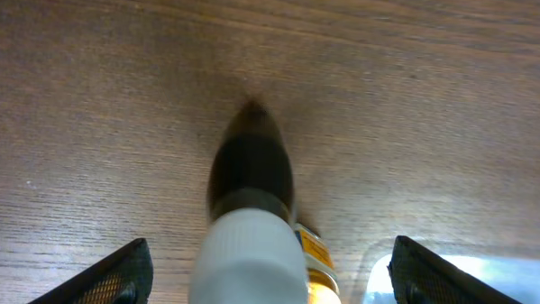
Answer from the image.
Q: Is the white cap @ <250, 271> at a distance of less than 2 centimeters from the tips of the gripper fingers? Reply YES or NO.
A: NO
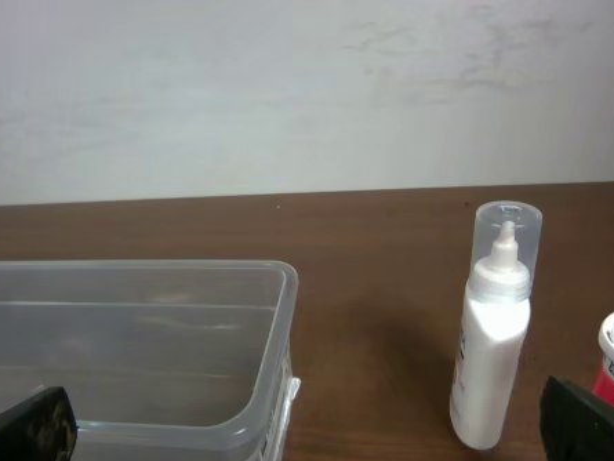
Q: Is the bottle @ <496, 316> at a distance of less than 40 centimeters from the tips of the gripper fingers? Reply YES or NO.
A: YES
